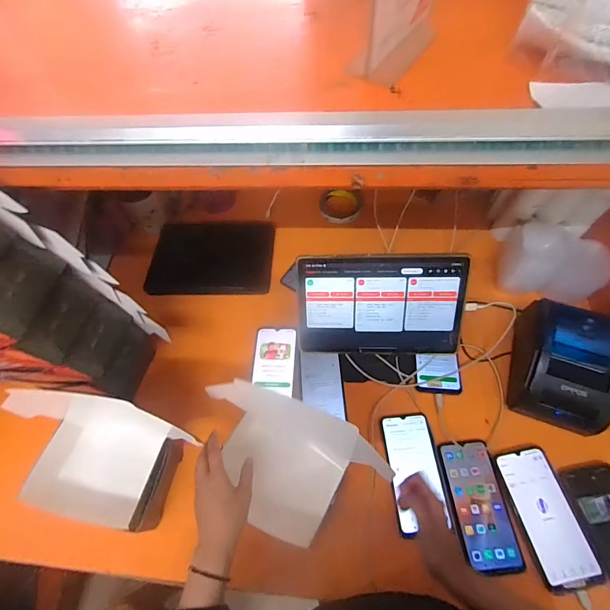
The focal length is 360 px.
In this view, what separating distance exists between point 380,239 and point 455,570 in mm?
542

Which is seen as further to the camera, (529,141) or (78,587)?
(78,587)

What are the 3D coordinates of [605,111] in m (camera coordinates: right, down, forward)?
(0.266, -0.171, 0.320)

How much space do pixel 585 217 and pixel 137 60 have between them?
910mm

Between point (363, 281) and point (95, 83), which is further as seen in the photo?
point (95, 83)

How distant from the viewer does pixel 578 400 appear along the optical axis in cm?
55.5

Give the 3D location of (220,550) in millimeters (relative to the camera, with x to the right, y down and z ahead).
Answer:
(-96, 279, 417)

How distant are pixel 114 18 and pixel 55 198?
16.60 inches

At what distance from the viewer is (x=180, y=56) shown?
76.0 cm

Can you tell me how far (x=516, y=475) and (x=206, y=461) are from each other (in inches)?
18.06

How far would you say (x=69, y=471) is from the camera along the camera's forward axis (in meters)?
0.563

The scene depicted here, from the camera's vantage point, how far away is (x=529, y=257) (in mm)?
648

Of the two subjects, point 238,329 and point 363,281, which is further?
point 238,329

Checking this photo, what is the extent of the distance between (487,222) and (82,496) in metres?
0.896

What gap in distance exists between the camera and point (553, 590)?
489 millimetres

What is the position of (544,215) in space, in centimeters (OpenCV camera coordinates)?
(45.5, -16.9, 69.0)

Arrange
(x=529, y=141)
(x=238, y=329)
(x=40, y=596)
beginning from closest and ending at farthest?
(x=529, y=141)
(x=238, y=329)
(x=40, y=596)

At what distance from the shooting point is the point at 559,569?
19.51 inches

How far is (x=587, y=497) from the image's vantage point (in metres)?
0.540

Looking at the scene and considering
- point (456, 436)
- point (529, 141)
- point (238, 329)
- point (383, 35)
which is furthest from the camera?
point (238, 329)

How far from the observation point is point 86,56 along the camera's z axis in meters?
0.685

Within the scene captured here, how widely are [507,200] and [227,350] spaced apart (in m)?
0.620

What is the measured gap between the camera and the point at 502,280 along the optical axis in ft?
2.348
